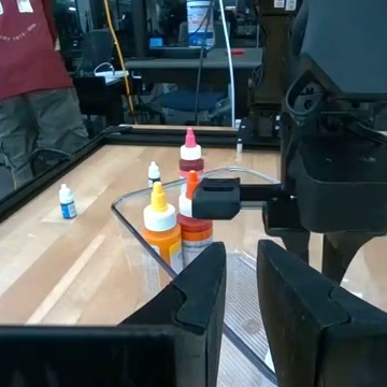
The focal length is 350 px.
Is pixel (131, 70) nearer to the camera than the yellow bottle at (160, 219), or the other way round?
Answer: The yellow bottle at (160, 219) is the nearer one.
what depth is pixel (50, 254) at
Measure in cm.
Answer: Estimated at 41.6 cm.
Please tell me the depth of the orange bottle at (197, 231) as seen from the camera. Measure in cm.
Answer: I'd estimate 32.1 cm.
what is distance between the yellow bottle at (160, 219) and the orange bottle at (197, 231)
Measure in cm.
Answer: About 3.9 cm apart.
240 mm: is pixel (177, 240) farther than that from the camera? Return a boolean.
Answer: true
